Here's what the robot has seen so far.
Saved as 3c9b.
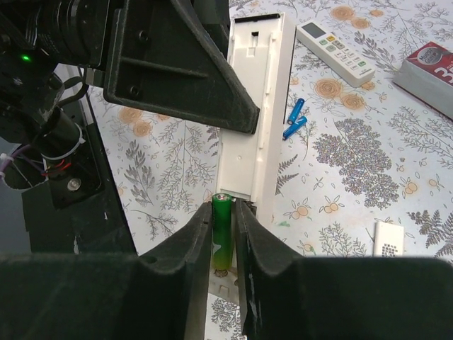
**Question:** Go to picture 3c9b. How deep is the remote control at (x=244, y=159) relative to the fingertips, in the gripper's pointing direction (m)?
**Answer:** 0.014

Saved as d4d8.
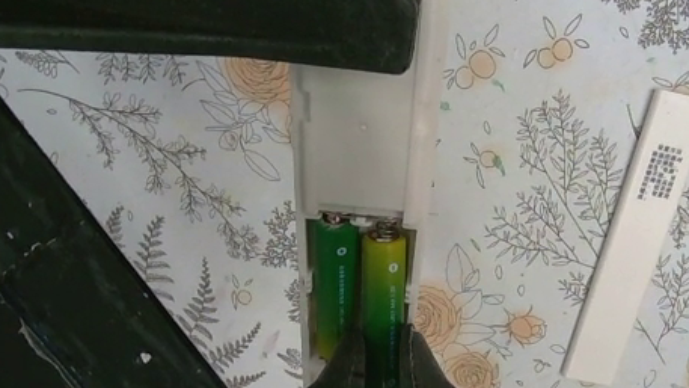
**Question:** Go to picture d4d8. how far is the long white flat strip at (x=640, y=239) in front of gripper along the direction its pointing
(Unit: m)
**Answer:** 0.117

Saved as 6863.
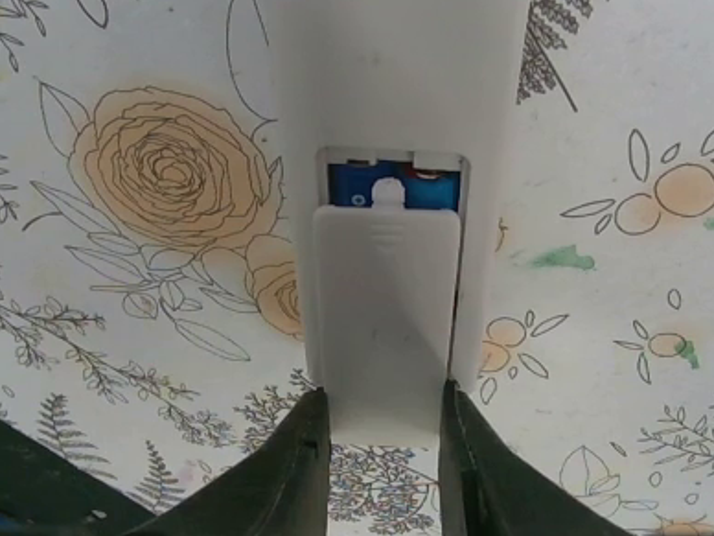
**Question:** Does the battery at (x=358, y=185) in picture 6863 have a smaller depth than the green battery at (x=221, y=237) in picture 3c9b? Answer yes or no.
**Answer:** yes

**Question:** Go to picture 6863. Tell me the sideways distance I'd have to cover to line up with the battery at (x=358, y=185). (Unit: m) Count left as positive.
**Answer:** 0.004

